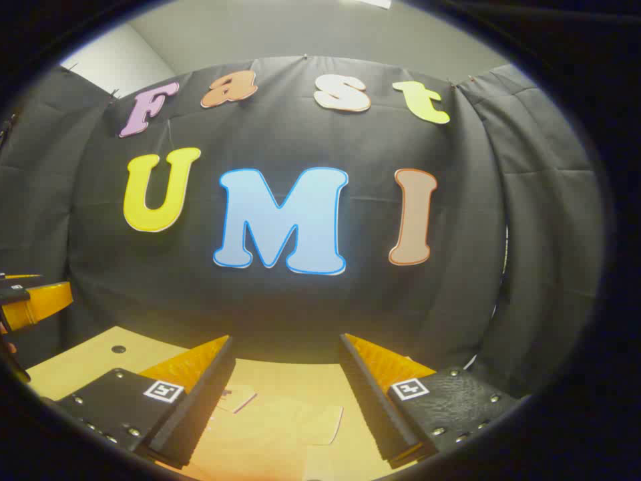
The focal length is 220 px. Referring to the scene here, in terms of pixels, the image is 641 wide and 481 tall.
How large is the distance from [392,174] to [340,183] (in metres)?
0.12

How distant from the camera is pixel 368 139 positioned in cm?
42.9

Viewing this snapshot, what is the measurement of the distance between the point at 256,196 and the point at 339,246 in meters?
0.22

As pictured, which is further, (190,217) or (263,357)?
(263,357)

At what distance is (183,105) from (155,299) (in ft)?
2.04

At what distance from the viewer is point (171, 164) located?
392 millimetres

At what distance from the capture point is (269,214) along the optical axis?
1.449ft

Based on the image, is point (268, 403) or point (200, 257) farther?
point (200, 257)

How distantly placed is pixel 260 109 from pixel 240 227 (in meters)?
0.33

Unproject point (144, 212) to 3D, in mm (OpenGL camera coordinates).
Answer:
(-429, 84, -392)

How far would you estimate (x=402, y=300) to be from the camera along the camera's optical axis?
505mm

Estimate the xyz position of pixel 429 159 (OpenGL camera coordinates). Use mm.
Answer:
(272, 220, -441)

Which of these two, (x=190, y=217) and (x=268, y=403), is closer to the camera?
(x=268, y=403)

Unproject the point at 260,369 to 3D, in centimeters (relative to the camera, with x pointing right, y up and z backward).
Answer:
(-14.9, -40.0, -46.5)

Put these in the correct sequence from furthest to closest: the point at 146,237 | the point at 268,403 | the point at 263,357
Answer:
the point at 263,357, the point at 146,237, the point at 268,403

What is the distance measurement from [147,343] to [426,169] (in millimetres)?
922

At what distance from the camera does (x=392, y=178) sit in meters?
0.44

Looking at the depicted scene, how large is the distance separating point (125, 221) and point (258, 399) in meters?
0.62

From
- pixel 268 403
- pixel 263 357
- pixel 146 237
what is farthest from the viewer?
pixel 263 357

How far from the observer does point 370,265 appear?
0.48 metres

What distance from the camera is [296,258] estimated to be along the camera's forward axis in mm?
461

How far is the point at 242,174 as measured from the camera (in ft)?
1.38

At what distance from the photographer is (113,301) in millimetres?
353
